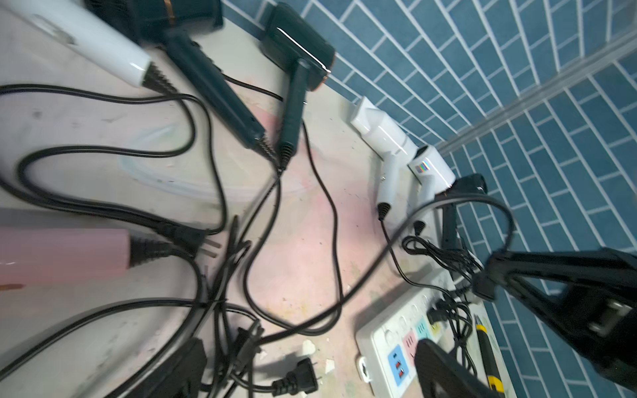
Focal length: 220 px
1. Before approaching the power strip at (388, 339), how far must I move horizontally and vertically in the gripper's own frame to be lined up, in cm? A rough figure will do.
right by 10; down by 17
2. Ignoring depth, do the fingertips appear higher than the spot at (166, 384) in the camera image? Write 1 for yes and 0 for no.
1
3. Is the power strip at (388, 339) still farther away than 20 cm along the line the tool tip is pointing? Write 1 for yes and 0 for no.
0
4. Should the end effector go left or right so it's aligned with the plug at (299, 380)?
left
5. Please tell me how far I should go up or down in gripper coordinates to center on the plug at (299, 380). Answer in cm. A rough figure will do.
down by 14
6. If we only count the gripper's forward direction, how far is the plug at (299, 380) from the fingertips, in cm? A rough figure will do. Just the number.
6
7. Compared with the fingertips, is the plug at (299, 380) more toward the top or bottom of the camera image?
bottom
